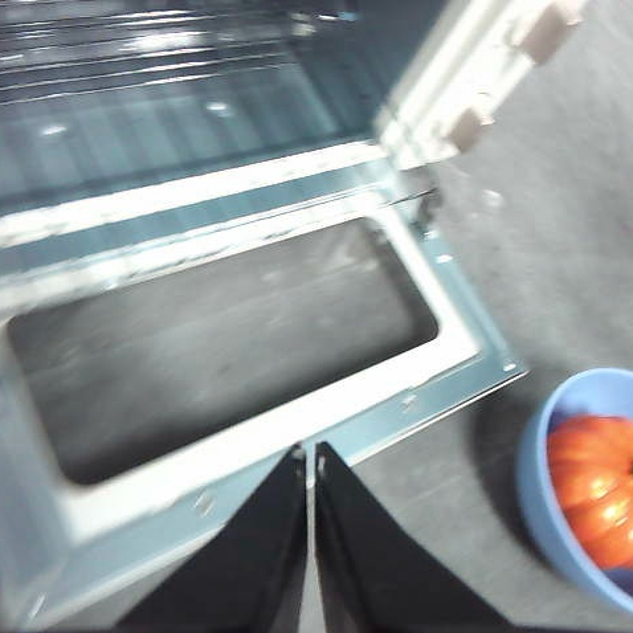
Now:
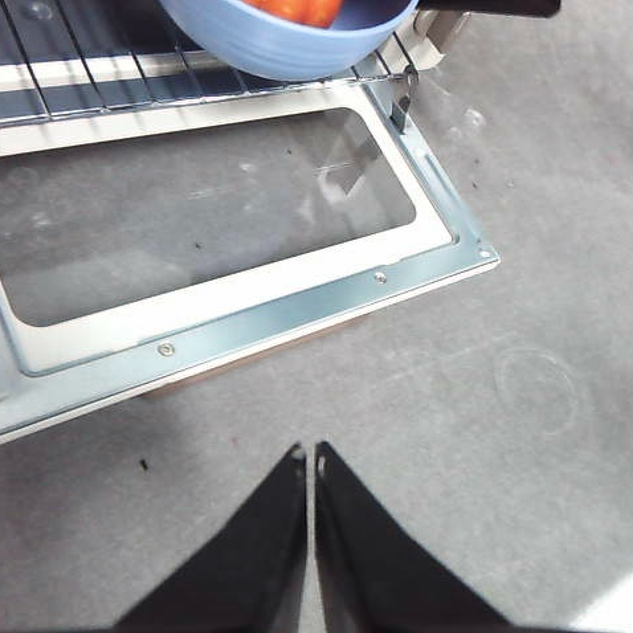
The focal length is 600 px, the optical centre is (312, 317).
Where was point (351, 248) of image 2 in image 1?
[380, 370]
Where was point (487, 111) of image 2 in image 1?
[505, 190]
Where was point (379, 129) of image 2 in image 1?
[401, 236]
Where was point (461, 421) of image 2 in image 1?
[491, 537]
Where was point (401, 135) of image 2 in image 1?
[423, 241]
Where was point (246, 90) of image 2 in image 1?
[269, 209]
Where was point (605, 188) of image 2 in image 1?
[624, 264]
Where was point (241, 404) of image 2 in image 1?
hidden
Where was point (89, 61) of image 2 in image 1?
[115, 197]
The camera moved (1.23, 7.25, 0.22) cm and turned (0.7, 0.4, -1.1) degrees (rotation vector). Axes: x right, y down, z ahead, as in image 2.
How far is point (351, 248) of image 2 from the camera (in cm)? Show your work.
Same point in image 1: (380, 370)
Lens distortion: small
Corrected for the turn = (380, 370) rotated by (-0.7, -0.4, 1.1) degrees = (375, 379)
Disparity in y = 379 - 248 = 131 px
Pixels from centre = 379 - 317 = 62 px
Depth = (focal length * move down - pixels from centre * move ahead) / disparity = (600 * 7.25 - 62 * 0.22) / 131 = (4350 - 13.64) / 131 = 4336.36 / 131 = 33.1 cm
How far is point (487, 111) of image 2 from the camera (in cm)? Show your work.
Same point in image 1: (505, 190)
Lens distortion: small
Corrected for the turn = (505, 190) rotated by (-0.7, -0.4, 1.1) degrees = (502, 202)
Disparity in y = 202 - 111 = 91 px
Pixels from centre = 202 - 317 = -115 px
Depth = (focal length * move down - pixels from centre * move ahead) / disparity = (600 * 7.25 - (-115) * 0.22) / 91 = (4350 - (-25.3)) / 91 = 4375.3 / 91 = 48.1 cm
